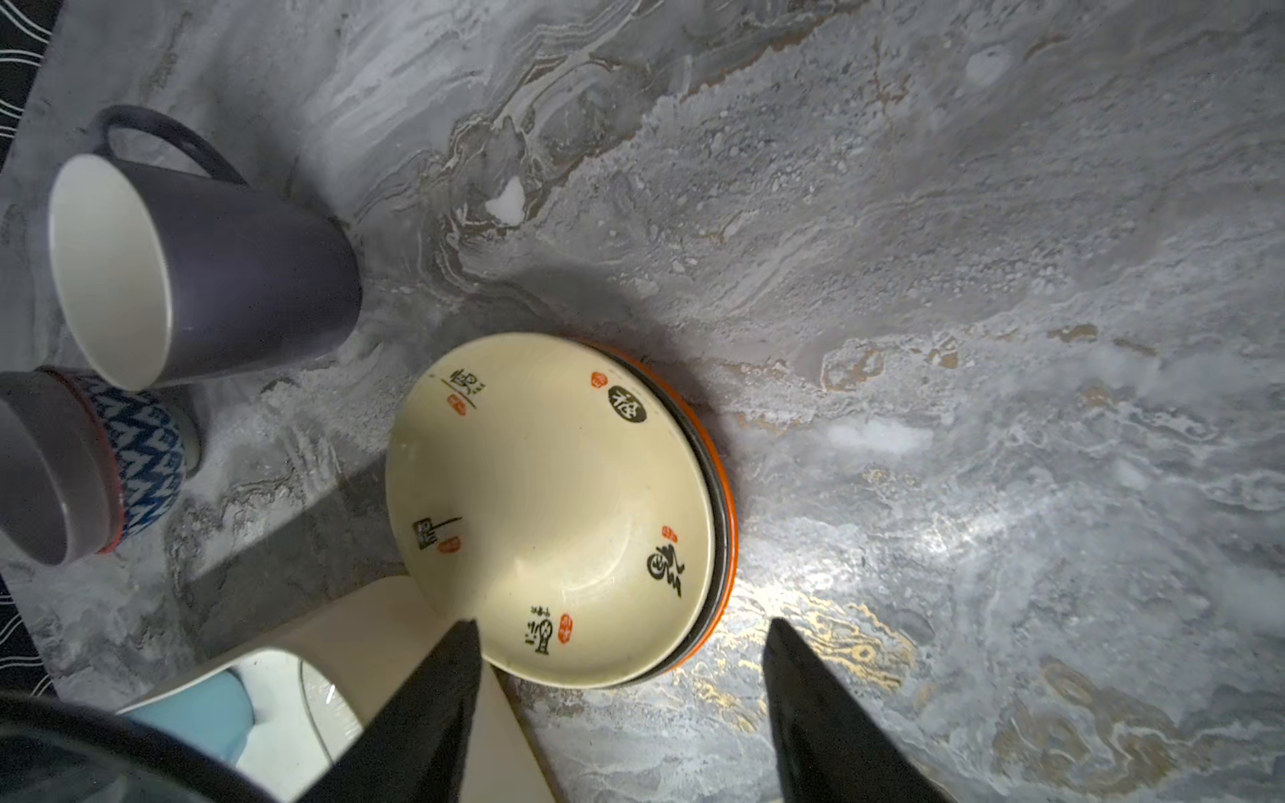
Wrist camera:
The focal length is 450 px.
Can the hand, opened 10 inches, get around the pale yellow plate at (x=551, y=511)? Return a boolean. True
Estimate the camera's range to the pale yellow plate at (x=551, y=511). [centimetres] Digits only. 21.3
